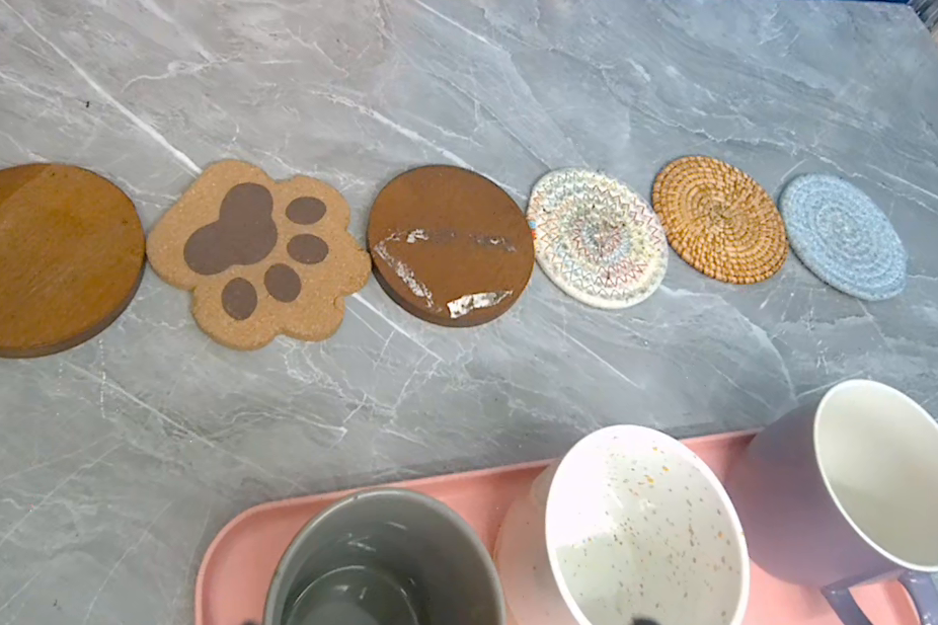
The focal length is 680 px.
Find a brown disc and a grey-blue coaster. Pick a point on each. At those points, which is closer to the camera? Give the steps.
Brown disc: at (30, 244), depth: about 36.8 cm
Grey-blue coaster: at (848, 244), depth: about 52.3 cm
Comparison: 36.8 < 52.3
Closer to the camera: brown disc
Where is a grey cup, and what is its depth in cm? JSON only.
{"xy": [382, 611], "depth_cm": 32.2}
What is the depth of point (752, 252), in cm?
49.7
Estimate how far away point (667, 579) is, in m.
0.331
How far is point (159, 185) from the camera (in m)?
0.417
